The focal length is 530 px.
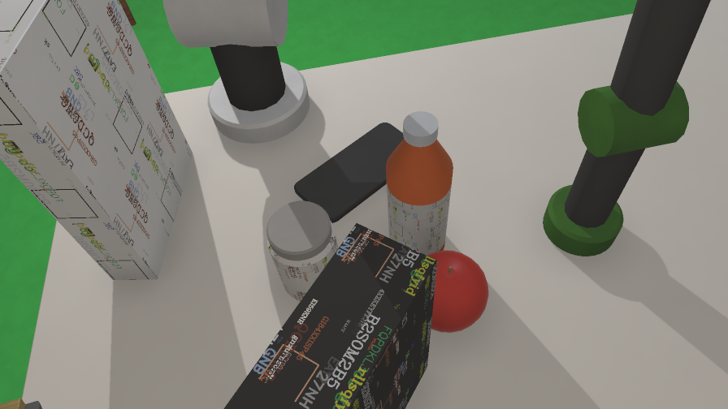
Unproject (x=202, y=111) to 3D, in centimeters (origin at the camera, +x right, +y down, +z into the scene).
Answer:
(-22.8, -13.1, 75.6)

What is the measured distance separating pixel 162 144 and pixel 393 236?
28.7 cm

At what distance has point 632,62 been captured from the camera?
1.342 ft

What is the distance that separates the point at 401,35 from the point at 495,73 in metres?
1.473

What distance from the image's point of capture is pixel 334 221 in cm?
62.6

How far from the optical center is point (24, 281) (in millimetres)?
1580

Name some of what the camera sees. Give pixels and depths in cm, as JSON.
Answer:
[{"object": "phone", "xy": [351, 173], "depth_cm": 66.1}, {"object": "jar", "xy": [301, 244], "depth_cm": 49.3}, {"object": "bottle", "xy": [419, 186], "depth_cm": 48.0}]

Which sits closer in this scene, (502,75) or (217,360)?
(217,360)

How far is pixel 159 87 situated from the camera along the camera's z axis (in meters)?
0.612

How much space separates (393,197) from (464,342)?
0.537 feet

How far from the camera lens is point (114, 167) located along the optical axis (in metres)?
0.510

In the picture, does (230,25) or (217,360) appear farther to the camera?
(230,25)

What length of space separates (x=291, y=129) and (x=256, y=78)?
0.085 m

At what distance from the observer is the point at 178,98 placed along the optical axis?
77.5 centimetres

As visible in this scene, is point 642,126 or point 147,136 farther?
point 147,136

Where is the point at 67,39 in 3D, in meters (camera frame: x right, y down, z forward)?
(-0.245, -0.136, 0.441)

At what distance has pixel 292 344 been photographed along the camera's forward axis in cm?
32.6

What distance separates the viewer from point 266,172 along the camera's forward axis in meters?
0.682
